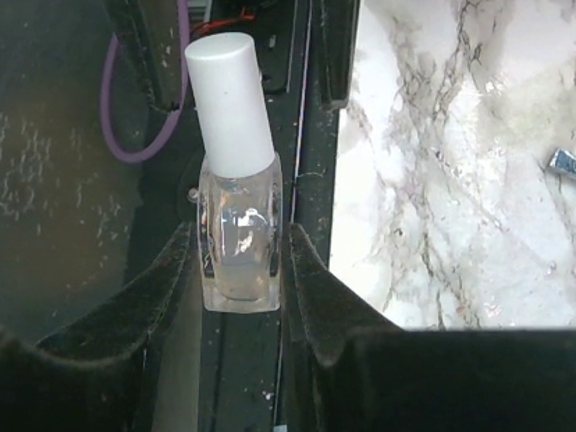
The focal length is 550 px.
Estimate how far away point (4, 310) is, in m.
0.430
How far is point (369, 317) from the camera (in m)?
0.082
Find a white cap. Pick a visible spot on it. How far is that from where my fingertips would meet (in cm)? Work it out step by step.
Where the fingertips would meet: at (247, 234), depth ≈ 14.9 cm
White cap: at (228, 103), depth ≈ 11.8 cm
Ahead = object depth - fingertip depth = 11.8 - 14.9 = -3.1 cm
Right of the fingertips ≈ -0.3 cm
Down from the fingertips ≈ -3.2 cm
Distance = sqrt(ahead^2 + right^2 + down^2) = sqrt((-3.1)^2 + (-0.3)^2 + (-3.2)^2) = 4.5 cm
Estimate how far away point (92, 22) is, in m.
0.485
